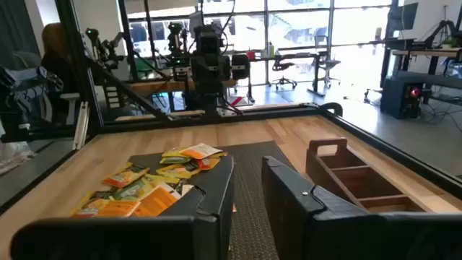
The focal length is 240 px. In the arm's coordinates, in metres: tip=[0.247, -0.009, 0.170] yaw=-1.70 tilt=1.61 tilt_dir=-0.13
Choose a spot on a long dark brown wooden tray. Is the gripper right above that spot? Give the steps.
Long dark brown wooden tray: pixel (354, 173)
Spot straight below the gripper: below the picture
Error right in the picture ≈ 0.172 m
Error up in the picture ≈ 0.233 m
Picture right, in the arm's axes = (cos(yaw), sin(yaw)) = (cos(-1.70), sin(-1.70)) = (-0.129, -0.992)
Picture up, in the arm's axes = (-sin(yaw), cos(yaw)) = (0.992, -0.129)
Move = error right × picture right + error up × picture up = 0.172 × (-0.129, -0.992) + 0.233 × (0.992, -0.129) = (0.209, -0.201) m
New position = tip + move = (0.247, -0.009) + (0.209, -0.201) = (0.456, -0.210) m
Length of the move = √(0.209² + (-0.201)²) = 0.290 m
Lined up (within 0.02 m)? 0.290 ≥ 0.02, so no
